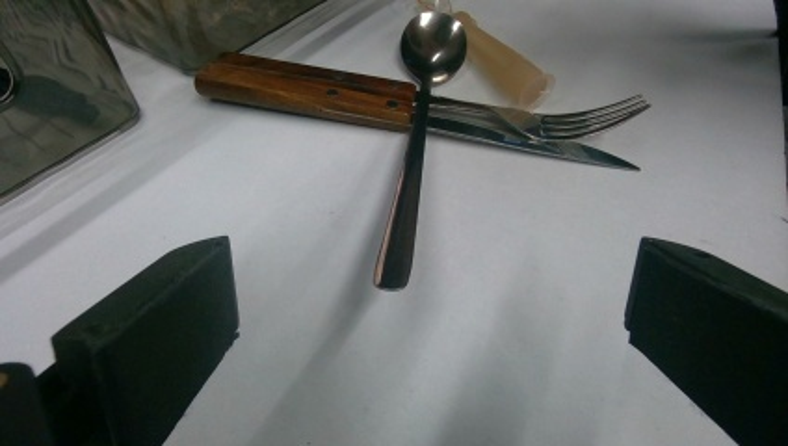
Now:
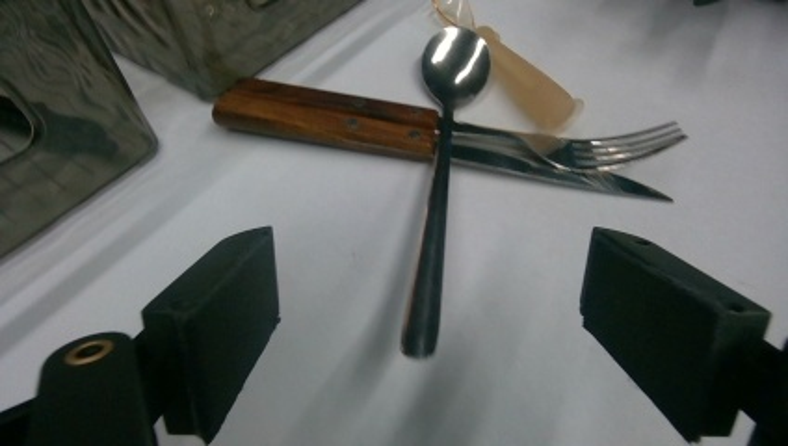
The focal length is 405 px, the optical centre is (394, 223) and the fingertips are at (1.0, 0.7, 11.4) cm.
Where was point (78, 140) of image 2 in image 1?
[57, 104]
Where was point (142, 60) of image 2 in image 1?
[126, 36]
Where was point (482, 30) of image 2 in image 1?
[458, 15]
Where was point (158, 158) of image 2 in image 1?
[140, 125]
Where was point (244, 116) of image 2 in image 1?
[225, 84]
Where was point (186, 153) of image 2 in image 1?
[168, 121]
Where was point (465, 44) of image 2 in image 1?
[442, 26]
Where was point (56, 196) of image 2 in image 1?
[33, 156]
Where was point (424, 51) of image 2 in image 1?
[403, 33]
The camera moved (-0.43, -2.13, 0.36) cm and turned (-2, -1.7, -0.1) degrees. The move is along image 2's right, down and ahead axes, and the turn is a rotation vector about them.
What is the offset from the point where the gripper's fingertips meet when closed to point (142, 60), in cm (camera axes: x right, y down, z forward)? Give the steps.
Same point in image 1: (126, 36)
Lens distortion: small
Corrected for the turn = (126, 36) rotated by (2, 1.7, 0.1) degrees = (139, 22)
Shift in y = 22 − 60 = -38 px
Pixels from centre = 22 − 223 = -201 px
Depth = (focal length × move down − pixels from centre × move ahead) ÷ shift = (405 × (-2.13) − (-201) × 0.36) ÷ (-38) = (-862.65 − (-72.36)) ÷ (-38) = -790.29 ÷ (-38) = 20.8 cm
Right of the camera ≈ -13.1 cm
Down from the camera ≈ -8.5 cm
From the fingertips = (right, down, depth) − fingertips = (-13.1, -8.5, 20.8) − (1.0, 0.7, 11.4) = (-14.1, -9.2, 9.4) cm
Would the fingertips close on that exact spot? no
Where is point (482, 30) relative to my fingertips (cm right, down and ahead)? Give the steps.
Same point in image 1: (458, 15)
Lens distortion: small
Corrected for the turn = (458, 15) rotated by (2, 1.7, 0.1) degrees = (472, -4)
Shift in y = -4 − 30 = -34 px
Pixels from centre = -4 − 223 = -227 px
Depth = (focal length × move down − pixels from centre × move ahead) ÷ shift = (405 × (-2.13) − (-227) × 0.36) ÷ (-34) = (-862.65 − (-81.72)) ÷ (-34) = -780.93 ÷ (-34) = 23.0 cm
Right of the camera = (x − centre x) × depth ÷ focal length = (482 − 394) × 23.0 ÷ 405 = 5.0 cm
Down from the camera = (y − centre y) × depth ÷ focal length = (30 − 223) × 23.0 ÷ 405 = -11.0 cm
From the fingertips = (right, down, depth) − fingertips = (5.0, -11.0, 23.0) − (1.0, 0.7, 11.4) = (4.0, -11.7, 11.6) cm
Would the fingertips close on that exact spot? no
